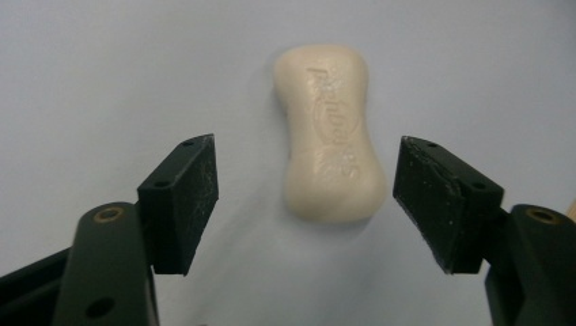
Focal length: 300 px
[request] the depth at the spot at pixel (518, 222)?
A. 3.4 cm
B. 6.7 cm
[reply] B
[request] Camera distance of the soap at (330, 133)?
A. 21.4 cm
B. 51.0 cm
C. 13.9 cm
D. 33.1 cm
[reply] C
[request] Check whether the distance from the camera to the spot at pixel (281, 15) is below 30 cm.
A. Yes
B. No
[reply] A
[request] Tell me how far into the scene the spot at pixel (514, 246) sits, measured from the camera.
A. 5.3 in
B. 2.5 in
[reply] B
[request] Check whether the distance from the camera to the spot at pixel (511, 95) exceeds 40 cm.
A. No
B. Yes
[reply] A
